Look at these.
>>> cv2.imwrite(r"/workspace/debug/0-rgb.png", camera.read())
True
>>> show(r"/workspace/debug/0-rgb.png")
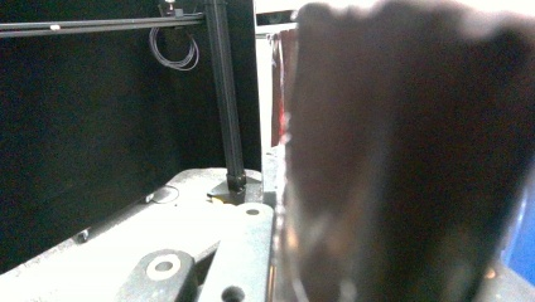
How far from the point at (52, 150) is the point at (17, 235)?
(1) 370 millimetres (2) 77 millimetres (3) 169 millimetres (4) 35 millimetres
1

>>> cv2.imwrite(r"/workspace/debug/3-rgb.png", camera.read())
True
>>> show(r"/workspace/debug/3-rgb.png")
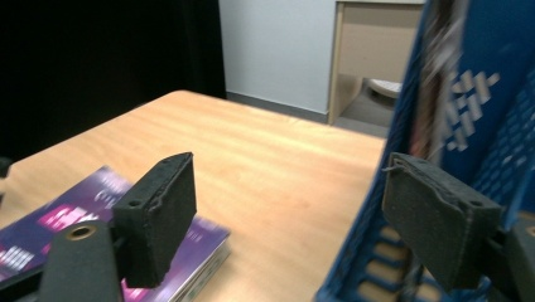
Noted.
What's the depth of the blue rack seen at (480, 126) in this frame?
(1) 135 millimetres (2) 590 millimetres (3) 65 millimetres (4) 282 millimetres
4

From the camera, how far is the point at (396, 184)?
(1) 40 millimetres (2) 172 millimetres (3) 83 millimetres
3

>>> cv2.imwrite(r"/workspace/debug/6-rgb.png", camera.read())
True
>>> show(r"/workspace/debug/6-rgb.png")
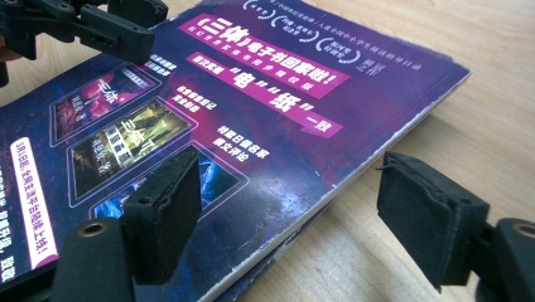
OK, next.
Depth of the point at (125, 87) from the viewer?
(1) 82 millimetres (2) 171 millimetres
2

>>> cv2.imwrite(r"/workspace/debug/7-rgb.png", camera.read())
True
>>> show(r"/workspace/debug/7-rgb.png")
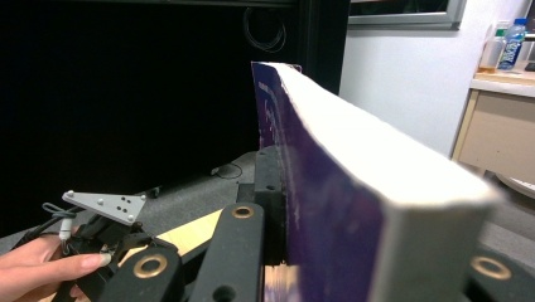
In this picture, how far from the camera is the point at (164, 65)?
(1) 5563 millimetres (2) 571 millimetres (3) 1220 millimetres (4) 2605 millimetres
3

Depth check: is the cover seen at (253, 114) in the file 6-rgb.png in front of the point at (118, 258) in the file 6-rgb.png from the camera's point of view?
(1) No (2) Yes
1

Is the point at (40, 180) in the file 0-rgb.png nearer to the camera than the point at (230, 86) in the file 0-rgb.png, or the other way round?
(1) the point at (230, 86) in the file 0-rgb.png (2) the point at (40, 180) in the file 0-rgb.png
2

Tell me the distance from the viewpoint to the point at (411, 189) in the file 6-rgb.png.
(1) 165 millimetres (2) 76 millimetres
2

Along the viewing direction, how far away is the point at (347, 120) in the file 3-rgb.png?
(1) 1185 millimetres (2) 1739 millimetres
2

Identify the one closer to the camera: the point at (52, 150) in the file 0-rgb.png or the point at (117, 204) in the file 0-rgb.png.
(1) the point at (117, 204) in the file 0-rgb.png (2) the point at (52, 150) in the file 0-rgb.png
2

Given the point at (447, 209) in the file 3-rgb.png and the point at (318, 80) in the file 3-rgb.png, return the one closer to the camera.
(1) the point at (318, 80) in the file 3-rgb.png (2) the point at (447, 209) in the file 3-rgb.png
2

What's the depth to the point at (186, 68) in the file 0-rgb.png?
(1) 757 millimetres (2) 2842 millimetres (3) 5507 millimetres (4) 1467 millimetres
4

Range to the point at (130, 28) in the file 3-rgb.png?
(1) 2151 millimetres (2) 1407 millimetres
2

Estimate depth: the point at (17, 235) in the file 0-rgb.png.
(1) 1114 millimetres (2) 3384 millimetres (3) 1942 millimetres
1

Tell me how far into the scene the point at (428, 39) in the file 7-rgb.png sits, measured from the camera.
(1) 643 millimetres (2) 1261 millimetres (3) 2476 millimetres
2

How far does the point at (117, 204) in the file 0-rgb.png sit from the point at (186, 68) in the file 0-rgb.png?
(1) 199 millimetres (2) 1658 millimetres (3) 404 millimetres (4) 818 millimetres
4

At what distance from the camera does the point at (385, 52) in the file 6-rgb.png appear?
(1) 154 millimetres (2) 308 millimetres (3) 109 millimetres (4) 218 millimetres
1

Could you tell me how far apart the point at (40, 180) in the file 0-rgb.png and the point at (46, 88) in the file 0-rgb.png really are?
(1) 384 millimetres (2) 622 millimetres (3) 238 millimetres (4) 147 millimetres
1

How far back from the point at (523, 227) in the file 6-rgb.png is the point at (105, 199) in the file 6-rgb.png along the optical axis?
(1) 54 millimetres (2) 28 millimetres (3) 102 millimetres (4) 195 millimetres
1

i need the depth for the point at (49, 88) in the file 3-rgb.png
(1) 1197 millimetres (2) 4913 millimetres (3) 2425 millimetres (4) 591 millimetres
1

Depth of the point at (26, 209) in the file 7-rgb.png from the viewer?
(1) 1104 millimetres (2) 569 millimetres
1

